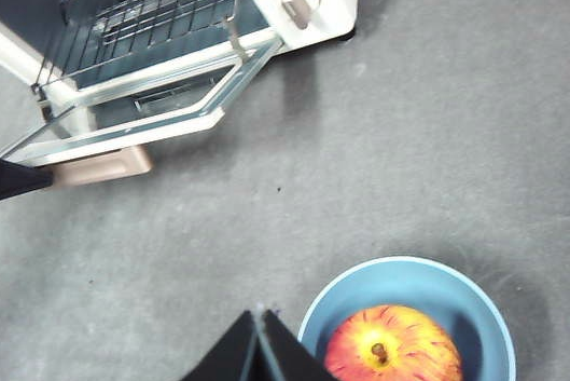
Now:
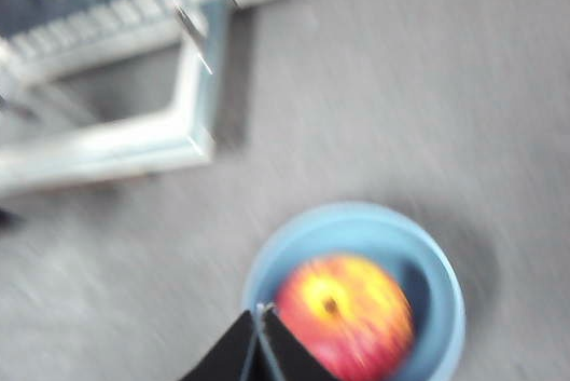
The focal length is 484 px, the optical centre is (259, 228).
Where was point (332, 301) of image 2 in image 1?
[382, 348]
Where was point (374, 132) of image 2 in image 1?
[425, 185]
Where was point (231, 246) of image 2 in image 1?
[280, 289]
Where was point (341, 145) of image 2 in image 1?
[391, 196]
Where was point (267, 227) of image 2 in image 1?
[317, 272]
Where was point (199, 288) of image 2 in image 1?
hidden
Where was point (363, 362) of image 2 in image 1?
out of view
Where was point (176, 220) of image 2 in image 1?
[228, 261]
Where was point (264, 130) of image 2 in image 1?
[316, 179]
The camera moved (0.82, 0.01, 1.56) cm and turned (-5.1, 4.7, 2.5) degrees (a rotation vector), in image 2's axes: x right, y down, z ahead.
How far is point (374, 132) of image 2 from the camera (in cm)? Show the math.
In image 1: (425, 185)
Lens distortion: small
Without the rotation = (425, 185) rotated by (5.1, -4.7, -2.5) degrees = (381, 136)
Disparity in x = 381 − 374 = 7 px, too small to triangulate
Depth by eye ≈ 35.4 cm
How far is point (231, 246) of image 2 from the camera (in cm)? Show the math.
In image 1: (280, 289)
Lens distortion: small
Without the rotation = (280, 289) rotated by (5.1, -4.7, -2.5) degrees = (242, 245)
Disparity in x = 242 − 231 = 11 px
Pixels from centre = 242 − 259 = -17 px
Depth = (focal length × move right − pixels from centre × move ahead) / disparity = (484 × 0.82 − (-17) × 1.56) / 11 = (396.88 − (-26.52)) / 11 = 423.4 / 11 = 38.5 cm
